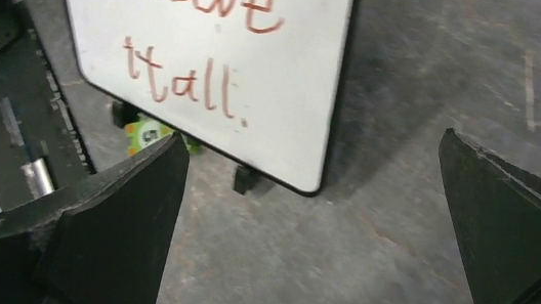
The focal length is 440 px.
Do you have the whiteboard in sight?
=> yes
